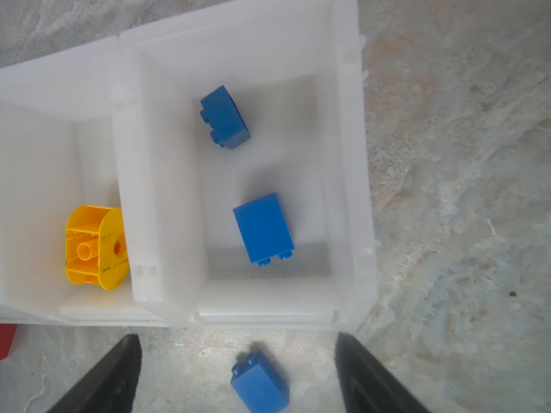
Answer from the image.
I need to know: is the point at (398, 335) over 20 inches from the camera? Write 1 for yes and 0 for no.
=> 0
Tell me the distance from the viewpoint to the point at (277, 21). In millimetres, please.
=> 126
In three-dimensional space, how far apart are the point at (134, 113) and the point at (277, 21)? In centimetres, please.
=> 9
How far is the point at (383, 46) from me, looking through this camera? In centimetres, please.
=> 19
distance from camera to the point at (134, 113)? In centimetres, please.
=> 13
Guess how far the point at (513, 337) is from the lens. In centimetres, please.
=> 20
